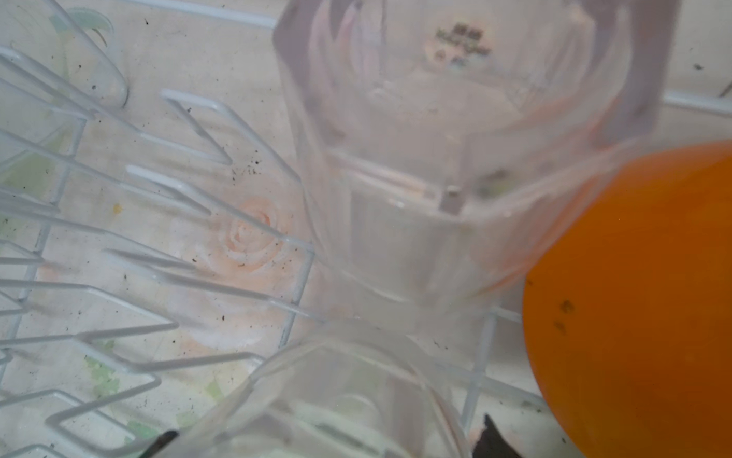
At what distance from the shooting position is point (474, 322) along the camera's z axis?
0.163m

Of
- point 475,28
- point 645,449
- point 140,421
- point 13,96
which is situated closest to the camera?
point 475,28

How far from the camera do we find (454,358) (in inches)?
6.35

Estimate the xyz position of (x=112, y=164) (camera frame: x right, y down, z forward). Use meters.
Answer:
(-0.155, -0.037, 0.198)

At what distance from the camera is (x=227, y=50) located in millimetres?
202

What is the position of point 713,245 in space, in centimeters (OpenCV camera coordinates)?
(8.3, 0.4, 9.5)

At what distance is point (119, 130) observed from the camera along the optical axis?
0.202 m

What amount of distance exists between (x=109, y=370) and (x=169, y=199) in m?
0.096

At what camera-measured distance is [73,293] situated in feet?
0.613

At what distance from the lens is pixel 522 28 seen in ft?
0.219

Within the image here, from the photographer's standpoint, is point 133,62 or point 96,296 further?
point 133,62

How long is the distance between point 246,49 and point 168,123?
2.42 inches

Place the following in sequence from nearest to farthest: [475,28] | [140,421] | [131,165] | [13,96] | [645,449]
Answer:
[475,28] → [645,449] → [140,421] → [131,165] → [13,96]

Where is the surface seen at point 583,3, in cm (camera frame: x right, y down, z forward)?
(3.6, -3.5, 6.6)

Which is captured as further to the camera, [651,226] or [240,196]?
[240,196]

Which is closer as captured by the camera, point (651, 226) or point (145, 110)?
point (651, 226)

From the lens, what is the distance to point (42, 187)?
0.201 meters

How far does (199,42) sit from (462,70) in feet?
0.649

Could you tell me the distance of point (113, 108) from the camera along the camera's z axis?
205mm

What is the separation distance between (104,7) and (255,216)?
17.5cm

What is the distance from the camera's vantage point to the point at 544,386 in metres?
0.128

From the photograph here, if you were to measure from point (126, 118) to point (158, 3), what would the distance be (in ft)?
0.228

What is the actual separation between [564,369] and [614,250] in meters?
0.038
